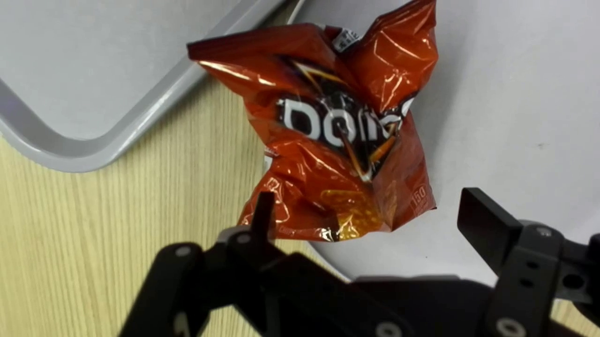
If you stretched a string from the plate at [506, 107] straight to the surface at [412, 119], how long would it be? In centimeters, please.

It comes to 6.4 cm.

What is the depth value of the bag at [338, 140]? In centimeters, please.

It's about 14.0 cm away.

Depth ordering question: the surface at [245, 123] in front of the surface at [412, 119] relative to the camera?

nope

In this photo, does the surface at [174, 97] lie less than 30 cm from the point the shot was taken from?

yep

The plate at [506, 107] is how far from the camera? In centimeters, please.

Roughly 21.3 cm.

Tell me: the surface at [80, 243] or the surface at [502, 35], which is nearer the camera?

The surface at [502, 35], by the look of it.

